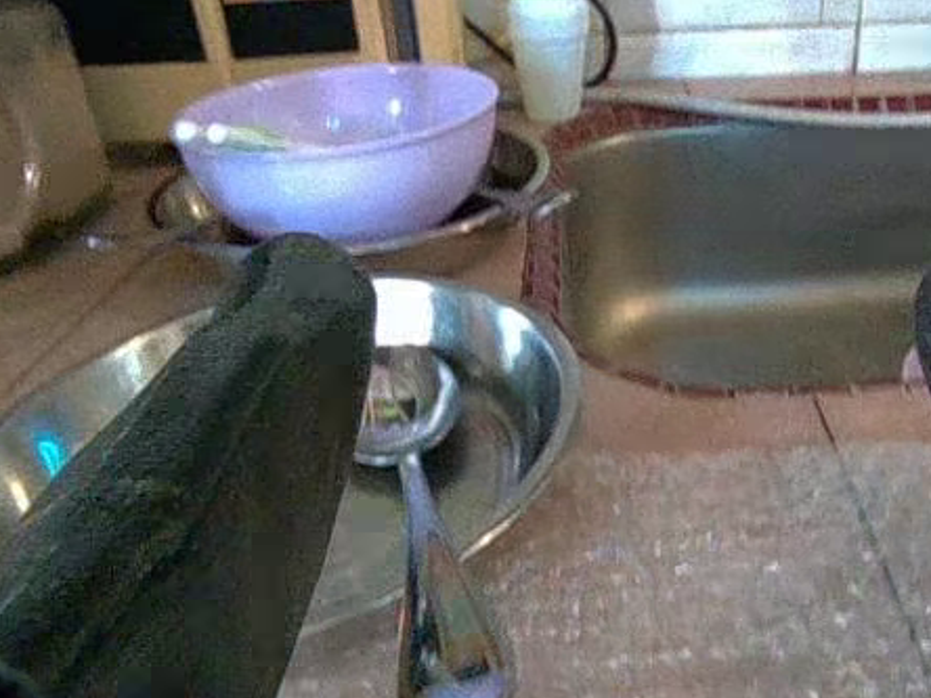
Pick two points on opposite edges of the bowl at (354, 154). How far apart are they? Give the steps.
True size: about 12.1 cm
Edges: (181, 154), (487, 154)
Size in pixels = 487 - 181 = 306 px
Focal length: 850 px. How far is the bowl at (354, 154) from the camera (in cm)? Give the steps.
Distance from the camera = focal length * true size / size in pixels = 850 * 12.1 / 306 = 33.6 cm
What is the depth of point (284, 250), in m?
0.09
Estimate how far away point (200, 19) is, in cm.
44.6
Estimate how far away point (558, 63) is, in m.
0.52
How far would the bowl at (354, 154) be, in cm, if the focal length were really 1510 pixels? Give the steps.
Distance from the camera = focal length * true size / size in pixels = 1510 * 12.1 / 306 = 59.7 cm
